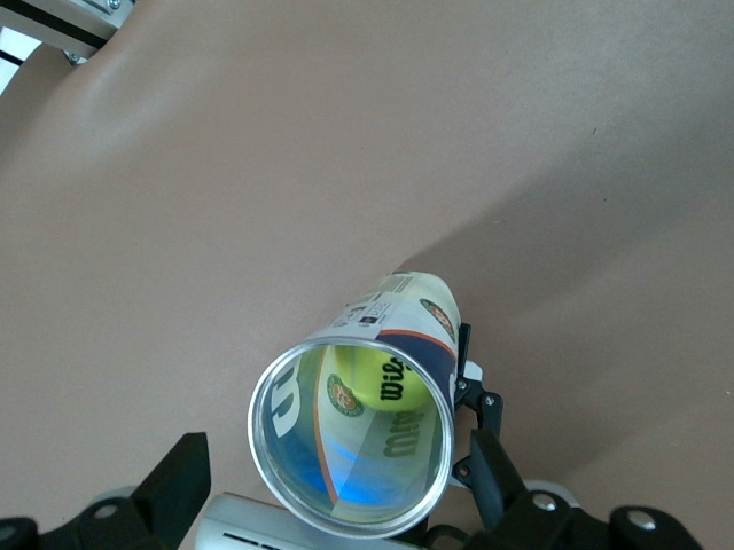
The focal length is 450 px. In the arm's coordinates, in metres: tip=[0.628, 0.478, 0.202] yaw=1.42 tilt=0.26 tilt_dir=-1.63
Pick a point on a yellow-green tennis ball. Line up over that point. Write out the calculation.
Yellow-green tennis ball: at (381, 380)
Going straight down, the gripper lands at: (376, 381)
Offset right in the picture ≈ 0.002 m
Offset up in the picture ≈ 0.000 m
Picture right, in the arm's axes = (cos(yaw), sin(yaw)) = (cos(1.42), sin(1.42)) = (0.150, 0.989)
Picture up, in the arm's axes = (-sin(yaw), cos(yaw)) = (-0.989, 0.150)
Move = offset right · picture right + offset up · picture up = 0.002 · (0.150, 0.989) + 0.000 · (-0.989, 0.150) = (0.000, 0.002) m
New position = tip + move = (0.628, 0.478) + (0.000, 0.002) = (0.628, 0.480) m
Length of the move = √(0.000² + 0.002²) = 0.002 m
Lined up before the move (within 0.02 m)? 0.002 < 0.02, so yes
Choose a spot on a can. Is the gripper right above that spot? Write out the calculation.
Can: at (350, 418)
Going straight down, the gripper lands at: (376, 381)
Offset right in the picture ≈ -0.010 m
Offset up in the picture ≈ -0.015 m
Picture right, in the arm's axes = (cos(yaw), sin(yaw)) = (cos(1.42), sin(1.42)) = (0.150, 0.989)
Picture up, in the arm's axes = (-sin(yaw), cos(yaw)) = (-0.989, 0.150)
Move = offset right · picture right + offset up · picture up = -0.010 · (0.150, 0.989) + (-0.015) · (-0.989, 0.150) = (0.013, -0.012) m
New position = tip + move = (0.628, 0.478) + (0.013, -0.012) = (0.641, 0.466) m
Length of the move = √(0.013² + (-0.012)²) = 0.018 m
Lined up (within 0.02 m)? 0.018 < 0.02, so yes
